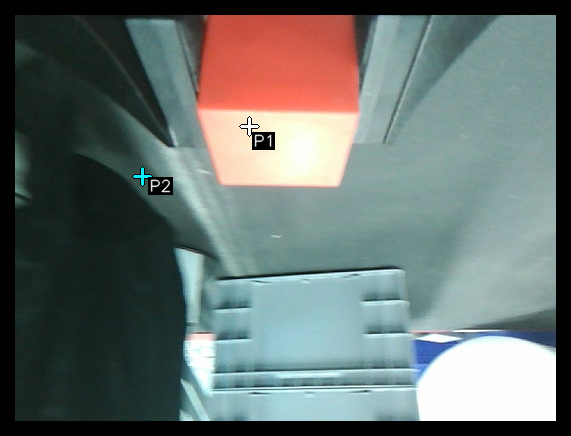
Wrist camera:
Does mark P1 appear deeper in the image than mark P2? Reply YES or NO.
NO
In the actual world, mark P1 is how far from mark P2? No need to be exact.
~20 inches
